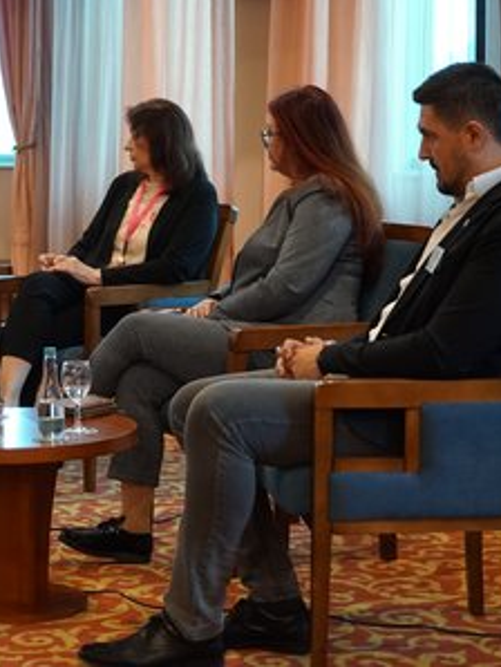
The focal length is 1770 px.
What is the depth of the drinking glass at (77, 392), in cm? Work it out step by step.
Opposite edges: (75, 359), (75, 433)
Physical span ≈ 17.7 cm
Span in the image = 433 − 359 = 74 px
Distance from the camera = focal length × physical span / span in the image = 1770 × 17.7 / 74 = 423.4 cm
